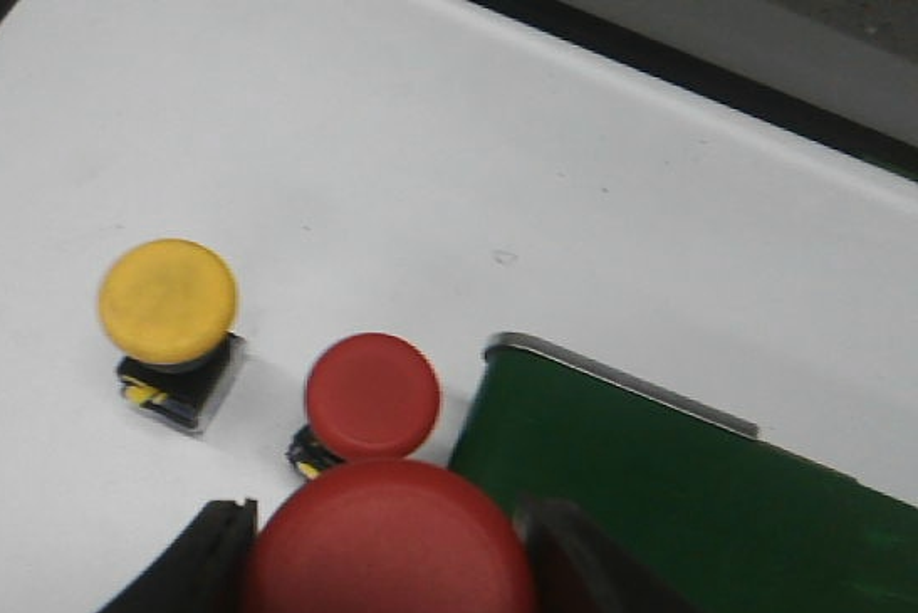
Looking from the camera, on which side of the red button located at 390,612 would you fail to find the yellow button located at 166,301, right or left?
Right.
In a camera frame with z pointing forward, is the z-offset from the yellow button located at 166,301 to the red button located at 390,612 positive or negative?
Negative.
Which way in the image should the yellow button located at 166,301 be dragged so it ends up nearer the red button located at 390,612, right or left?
Right.
